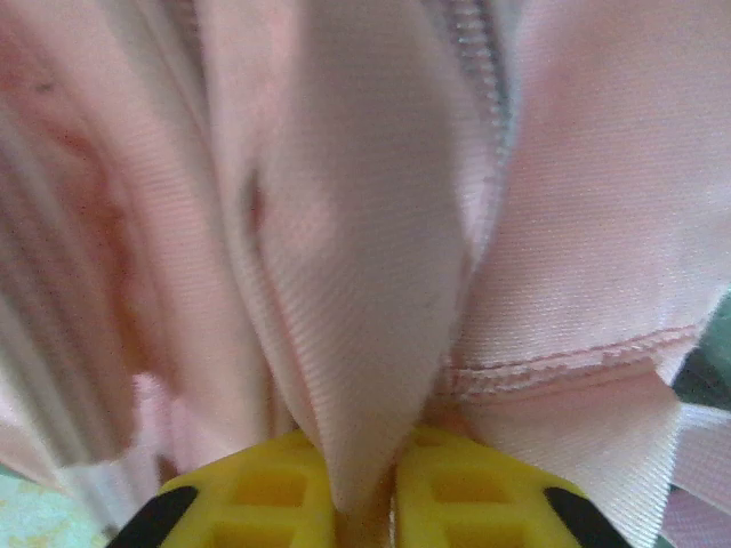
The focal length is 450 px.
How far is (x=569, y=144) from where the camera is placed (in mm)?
78

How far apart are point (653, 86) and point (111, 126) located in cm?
9.3

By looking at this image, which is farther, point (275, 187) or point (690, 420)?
point (690, 420)

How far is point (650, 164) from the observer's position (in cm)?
8.1

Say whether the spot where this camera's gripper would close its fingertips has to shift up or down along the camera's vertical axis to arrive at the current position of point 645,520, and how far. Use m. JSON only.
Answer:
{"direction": "down", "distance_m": 0.020}

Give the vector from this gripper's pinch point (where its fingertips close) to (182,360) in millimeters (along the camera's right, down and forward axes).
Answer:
(-41, -16, 2)

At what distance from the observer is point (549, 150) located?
0.08m

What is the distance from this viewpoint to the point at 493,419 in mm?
88

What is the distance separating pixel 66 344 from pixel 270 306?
0.05 meters

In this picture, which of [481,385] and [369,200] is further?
[481,385]

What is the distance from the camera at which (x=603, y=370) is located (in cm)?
9.2

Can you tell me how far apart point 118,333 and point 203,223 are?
0.126ft

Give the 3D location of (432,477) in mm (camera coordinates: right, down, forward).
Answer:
(9, 32, 68)

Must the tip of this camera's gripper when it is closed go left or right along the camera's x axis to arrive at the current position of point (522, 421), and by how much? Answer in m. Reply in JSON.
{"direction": "right", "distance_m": 0.030}

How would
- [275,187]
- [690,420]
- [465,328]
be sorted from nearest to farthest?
[275,187]
[465,328]
[690,420]

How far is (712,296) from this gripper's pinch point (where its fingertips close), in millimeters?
78

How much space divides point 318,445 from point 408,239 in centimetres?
3.8

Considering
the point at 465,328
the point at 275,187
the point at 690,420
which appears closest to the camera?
the point at 275,187

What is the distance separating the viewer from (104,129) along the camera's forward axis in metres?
0.08

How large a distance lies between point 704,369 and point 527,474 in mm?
83

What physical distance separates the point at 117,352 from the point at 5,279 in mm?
25

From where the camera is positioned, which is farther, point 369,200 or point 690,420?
point 690,420

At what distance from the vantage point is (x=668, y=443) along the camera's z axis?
0.10 m

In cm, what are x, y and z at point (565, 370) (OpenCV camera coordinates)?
(3.9, 2.0, 8.9)

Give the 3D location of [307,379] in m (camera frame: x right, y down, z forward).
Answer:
(-0.010, 0.017, 0.068)

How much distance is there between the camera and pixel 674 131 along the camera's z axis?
0.08m

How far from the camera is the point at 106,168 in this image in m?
0.08
